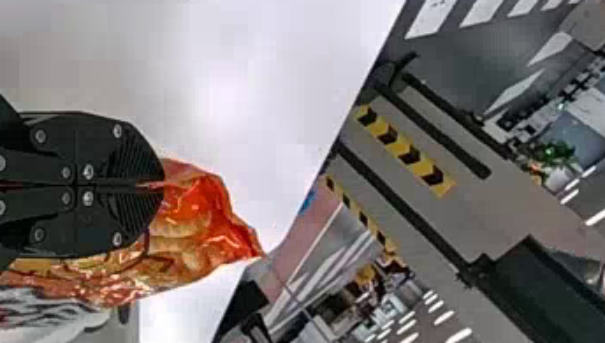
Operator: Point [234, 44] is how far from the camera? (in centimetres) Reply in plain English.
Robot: Looking through the camera, point [234, 44] is about 31.5 cm away.
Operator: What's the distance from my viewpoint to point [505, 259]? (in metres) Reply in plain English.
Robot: The camera is separated from point [505, 259] by 1.482 m.
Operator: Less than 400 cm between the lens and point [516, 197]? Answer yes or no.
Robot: yes
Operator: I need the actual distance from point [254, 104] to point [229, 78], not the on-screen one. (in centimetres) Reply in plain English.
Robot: distance from point [254, 104] to point [229, 78] is roughly 5.9 cm
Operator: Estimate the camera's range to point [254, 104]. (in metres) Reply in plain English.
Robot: The distance from the camera to point [254, 104] is 0.395 m.
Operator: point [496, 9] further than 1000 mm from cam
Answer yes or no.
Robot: yes
